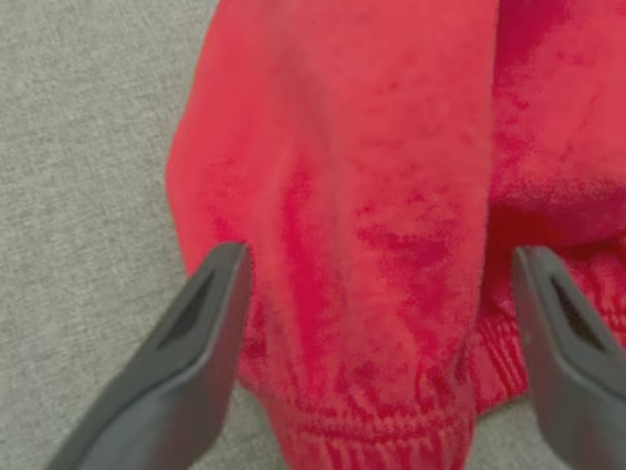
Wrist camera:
Relative to the camera, the spot at 111,123 sits at a depth of 19.0 cm.
Relative to the camera, the spot at 66,212 sits at a depth of 16.9 cm.
Relative to the camera, the spot at 332,174 sits at a depth of 11.5 cm.
Relative to the camera, the spot at 553,154 sits at a depth of 12.8 cm.
Relative to the camera, the spot at 486,405 sits at a depth of 13.2 cm.
Relative to the camera, the spot at 127,84 sits at a depth of 20.2 cm.
The spot at 444,340 sits 10.8 cm from the camera.
The estimated distance from the spot at 486,405 to the spot at 553,154 is 5.4 cm.
